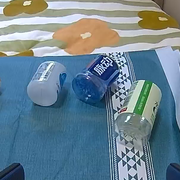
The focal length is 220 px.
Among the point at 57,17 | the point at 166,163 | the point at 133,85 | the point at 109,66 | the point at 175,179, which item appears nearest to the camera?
the point at 175,179

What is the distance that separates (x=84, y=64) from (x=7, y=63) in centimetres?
19.6

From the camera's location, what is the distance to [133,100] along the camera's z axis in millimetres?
366

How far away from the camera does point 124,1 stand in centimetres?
124.4

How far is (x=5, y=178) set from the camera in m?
0.102

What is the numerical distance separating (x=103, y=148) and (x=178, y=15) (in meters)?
1.190

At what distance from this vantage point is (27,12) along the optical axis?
1.113 meters

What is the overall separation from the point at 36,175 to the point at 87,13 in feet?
3.090

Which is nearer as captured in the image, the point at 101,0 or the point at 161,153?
the point at 161,153

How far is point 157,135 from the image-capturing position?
1.258ft

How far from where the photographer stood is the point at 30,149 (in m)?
0.363

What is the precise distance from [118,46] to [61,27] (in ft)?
0.982

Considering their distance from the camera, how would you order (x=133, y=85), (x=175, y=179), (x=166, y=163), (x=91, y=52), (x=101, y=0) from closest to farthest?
(x=175, y=179) → (x=166, y=163) → (x=133, y=85) → (x=91, y=52) → (x=101, y=0)

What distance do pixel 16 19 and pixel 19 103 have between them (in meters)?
0.785

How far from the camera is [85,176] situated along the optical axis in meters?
0.330

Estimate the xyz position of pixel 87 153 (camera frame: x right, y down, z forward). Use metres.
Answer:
(-0.004, 0.106, 0.359)

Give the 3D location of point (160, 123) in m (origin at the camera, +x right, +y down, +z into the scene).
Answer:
(0.134, 0.062, 0.402)

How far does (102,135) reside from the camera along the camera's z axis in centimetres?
38.6

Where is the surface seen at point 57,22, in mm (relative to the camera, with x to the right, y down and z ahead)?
(-158, -330, 1042)

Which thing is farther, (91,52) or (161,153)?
(91,52)

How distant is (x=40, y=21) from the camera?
1047mm

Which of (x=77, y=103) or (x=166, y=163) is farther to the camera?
(x=77, y=103)

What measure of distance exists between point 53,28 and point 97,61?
64.6cm
